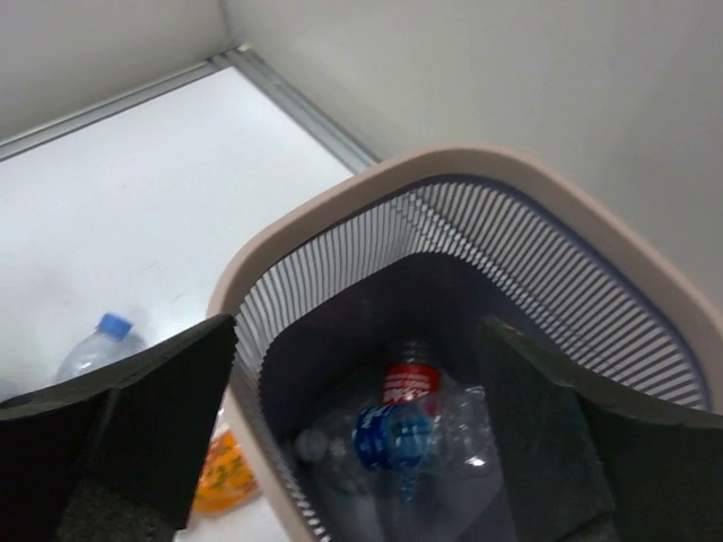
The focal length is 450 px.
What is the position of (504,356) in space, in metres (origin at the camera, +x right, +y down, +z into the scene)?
(0.035, 0.024, 0.118)

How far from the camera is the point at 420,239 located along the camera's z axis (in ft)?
1.182

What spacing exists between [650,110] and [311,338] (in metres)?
0.337

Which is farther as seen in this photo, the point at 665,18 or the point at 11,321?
the point at 11,321

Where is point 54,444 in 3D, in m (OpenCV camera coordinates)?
(-0.048, 0.027, 0.066)

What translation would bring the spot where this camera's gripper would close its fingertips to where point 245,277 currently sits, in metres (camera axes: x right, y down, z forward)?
(-0.066, -0.014, 0.102)

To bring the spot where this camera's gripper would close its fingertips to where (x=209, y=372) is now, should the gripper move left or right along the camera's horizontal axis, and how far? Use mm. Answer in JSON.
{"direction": "left", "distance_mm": 41}

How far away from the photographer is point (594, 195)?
44.5cm

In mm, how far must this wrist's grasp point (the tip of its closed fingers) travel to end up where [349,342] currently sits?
289

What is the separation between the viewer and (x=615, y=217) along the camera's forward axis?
264mm

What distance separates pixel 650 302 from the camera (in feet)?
0.879

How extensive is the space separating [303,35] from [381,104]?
189mm

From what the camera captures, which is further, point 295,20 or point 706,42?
point 295,20

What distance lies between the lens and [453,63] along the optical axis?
1.611 feet

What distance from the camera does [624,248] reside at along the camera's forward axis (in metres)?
0.265

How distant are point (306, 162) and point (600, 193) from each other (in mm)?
433

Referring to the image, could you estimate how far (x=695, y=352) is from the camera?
25.0cm

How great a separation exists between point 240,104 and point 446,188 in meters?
0.574

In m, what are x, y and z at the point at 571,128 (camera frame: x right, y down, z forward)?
(0.192, -0.135, 0.424)

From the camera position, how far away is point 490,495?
0.451 metres

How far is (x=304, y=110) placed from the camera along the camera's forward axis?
0.767 m

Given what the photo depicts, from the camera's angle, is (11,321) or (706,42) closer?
(706,42)

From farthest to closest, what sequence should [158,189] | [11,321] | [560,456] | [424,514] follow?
[158,189] > [11,321] > [424,514] > [560,456]

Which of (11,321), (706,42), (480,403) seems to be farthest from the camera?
(11,321)

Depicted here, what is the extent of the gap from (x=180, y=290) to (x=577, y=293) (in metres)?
0.468

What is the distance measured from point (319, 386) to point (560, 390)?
0.402 m

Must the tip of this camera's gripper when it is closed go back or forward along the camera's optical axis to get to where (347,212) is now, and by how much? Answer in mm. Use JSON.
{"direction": "forward", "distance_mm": 140}
